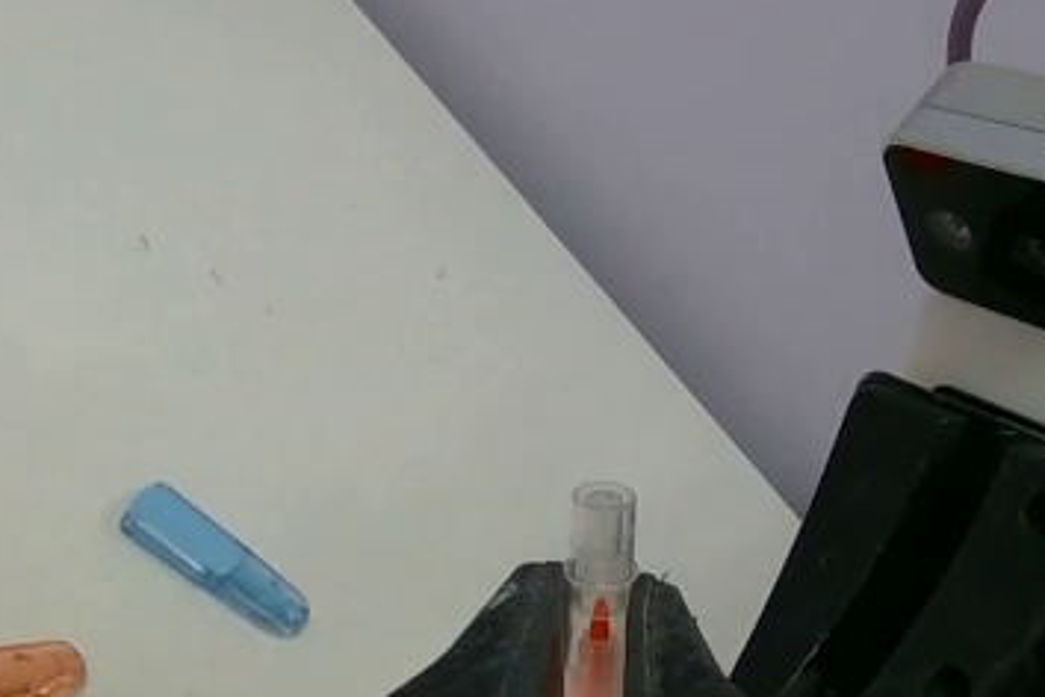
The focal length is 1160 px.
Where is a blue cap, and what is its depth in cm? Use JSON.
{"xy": [163, 524], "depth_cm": 46.7}
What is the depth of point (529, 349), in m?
0.703
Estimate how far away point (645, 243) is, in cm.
80.8
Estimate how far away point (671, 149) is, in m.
0.775
